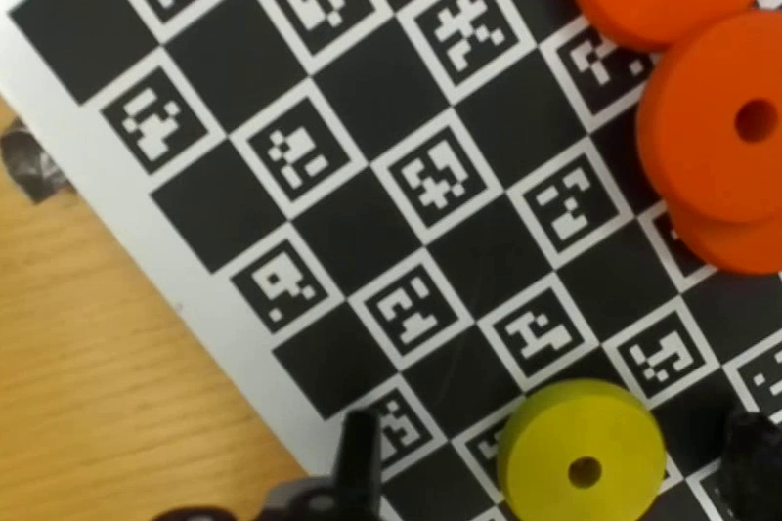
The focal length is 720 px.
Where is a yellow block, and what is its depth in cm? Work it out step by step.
Position in the image: (581, 457)
Endpoints: (499, 461), (664, 461)
Size in the image = 664 - 499 = 165 px
Real size ≈ 3.6 cm
Depth = focal length · real size / size in the image = 720 · 3.6 / 165 = 15.7 cm
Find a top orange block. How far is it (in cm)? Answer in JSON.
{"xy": [646, 18], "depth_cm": 12.9}
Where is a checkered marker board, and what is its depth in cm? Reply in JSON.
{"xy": [342, 150], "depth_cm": 14.3}
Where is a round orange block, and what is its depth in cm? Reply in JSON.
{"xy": [746, 106], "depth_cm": 12.8}
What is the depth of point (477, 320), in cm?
15.5
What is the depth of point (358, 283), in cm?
15.1
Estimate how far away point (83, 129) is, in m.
0.14
